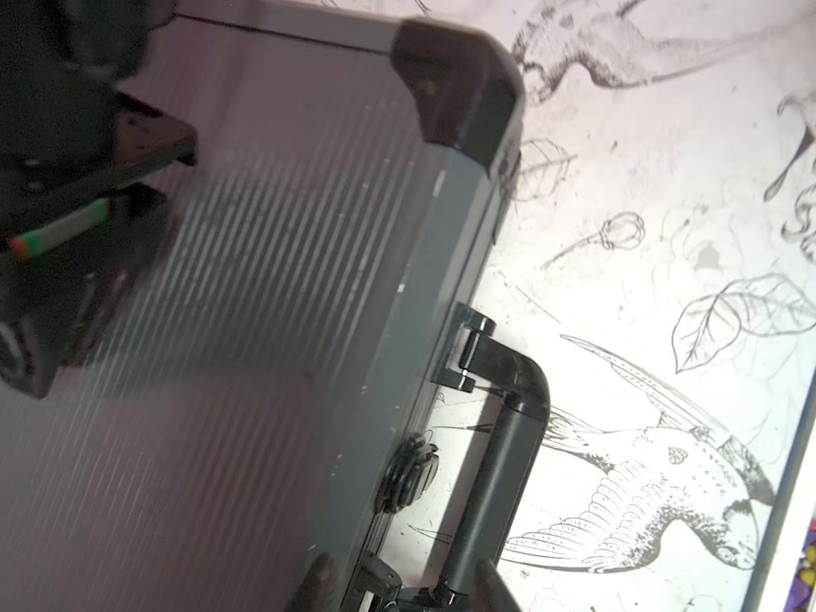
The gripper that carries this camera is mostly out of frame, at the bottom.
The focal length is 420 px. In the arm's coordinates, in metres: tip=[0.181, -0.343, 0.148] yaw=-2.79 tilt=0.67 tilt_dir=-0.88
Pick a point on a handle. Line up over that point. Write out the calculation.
Handle: at (498, 469)
Spot straight below the gripper: (470, 482)
Error right in the image ≈ 0.016 m
Error up in the image ≈ 0.009 m
Image right, in the arm's axes = (cos(yaw), sin(yaw)) = (cos(-2.79), sin(-2.79)) = (-0.939, -0.344)
Image up, in the arm's axes = (-sin(yaw), cos(yaw)) = (0.344, -0.939)
Move = error right · image right + error up · image up = 0.016 · (-0.939, -0.344) + 0.009 · (0.344, -0.939) = (-0.012, -0.014) m
Goal = tip + move = (0.181, -0.343) + (-0.012, -0.014) = (0.169, -0.357) m
Length of the move = √((-0.012)² + (-0.014)²) = 0.018 m
Already lined up (within 0.02 m)? 0.018 < 0.02, so yes
